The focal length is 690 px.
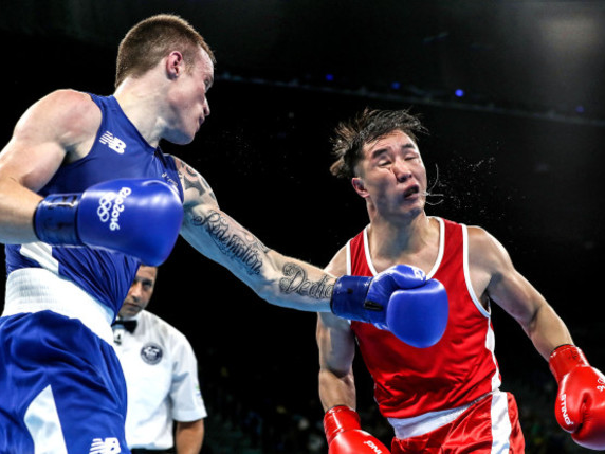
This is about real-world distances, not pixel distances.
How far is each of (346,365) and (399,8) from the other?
3.20 meters

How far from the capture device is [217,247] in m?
2.21

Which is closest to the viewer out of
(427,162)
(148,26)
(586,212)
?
(148,26)

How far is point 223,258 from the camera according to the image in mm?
2217

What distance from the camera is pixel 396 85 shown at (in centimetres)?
565

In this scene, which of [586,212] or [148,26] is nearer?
[148,26]

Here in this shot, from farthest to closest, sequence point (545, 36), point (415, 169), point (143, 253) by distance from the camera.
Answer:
point (545, 36)
point (415, 169)
point (143, 253)

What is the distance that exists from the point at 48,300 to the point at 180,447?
7.57 feet

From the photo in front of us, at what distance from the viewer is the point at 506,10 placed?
518cm

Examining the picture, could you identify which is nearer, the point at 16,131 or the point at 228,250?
the point at 16,131

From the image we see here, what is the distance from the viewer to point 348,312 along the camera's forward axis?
2040mm

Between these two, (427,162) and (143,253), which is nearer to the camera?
(143,253)

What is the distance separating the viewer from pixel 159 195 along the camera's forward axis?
4.95 ft

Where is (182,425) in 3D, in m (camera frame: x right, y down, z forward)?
(-0.65, 1.07, 3.68)

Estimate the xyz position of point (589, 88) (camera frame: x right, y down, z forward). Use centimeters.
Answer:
(257, -124, 618)

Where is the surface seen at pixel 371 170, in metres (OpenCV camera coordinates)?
(0.27, -0.22, 2.72)

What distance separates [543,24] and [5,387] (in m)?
5.02

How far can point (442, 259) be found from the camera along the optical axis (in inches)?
99.9

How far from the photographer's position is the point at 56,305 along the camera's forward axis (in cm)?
159

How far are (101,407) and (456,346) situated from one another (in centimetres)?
135

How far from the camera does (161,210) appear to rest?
1486 mm

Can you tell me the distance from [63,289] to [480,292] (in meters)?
1.51

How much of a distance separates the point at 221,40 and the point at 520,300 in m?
3.13
